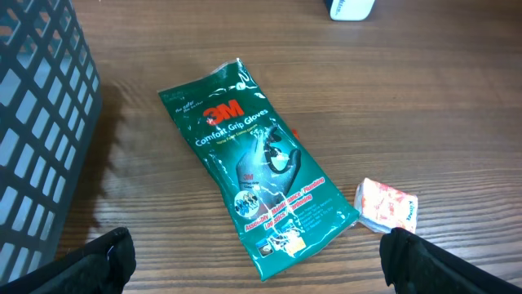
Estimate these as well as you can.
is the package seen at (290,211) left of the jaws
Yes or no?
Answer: No.
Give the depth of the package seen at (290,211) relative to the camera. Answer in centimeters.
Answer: 31.4 cm.
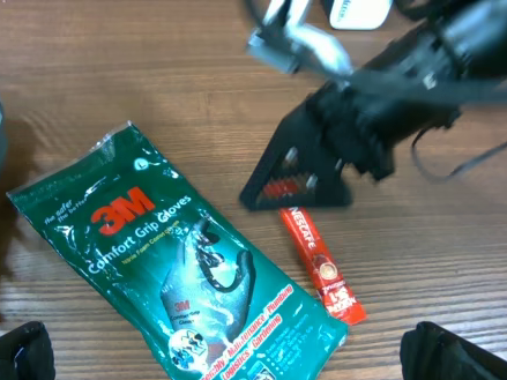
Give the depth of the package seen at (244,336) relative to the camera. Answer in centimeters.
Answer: 30.1 cm.
